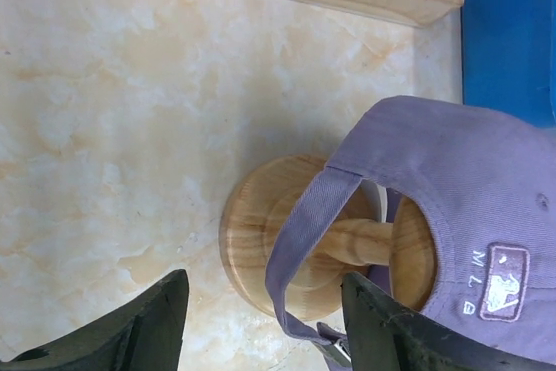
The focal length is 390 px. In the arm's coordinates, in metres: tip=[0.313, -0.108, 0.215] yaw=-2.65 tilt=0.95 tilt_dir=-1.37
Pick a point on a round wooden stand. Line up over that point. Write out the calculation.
Round wooden stand: at (263, 232)
Where the gripper would land: (182, 260)
Error right in the image ~ 0.066 m
Error up in the image ~ 0.024 m
Image right, in the arm's axes = (cos(yaw), sin(yaw)) = (cos(-2.65), sin(-2.65)) = (-0.882, -0.472)
Image up, in the arm's axes = (-sin(yaw), cos(yaw)) = (0.472, -0.882)
Move = error right * image right + error up * image up = 0.066 * (-0.882, -0.472) + 0.024 * (0.472, -0.882) = (-0.047, -0.052) m
Goal = tip + move = (0.313, -0.108) + (-0.047, -0.052) = (0.266, -0.160) m
Distance to move = sqrt((-0.047)**2 + (-0.052)**2) = 0.070 m
Lined up to begin with (within 0.02 m)? 0.070 >= 0.02, so no
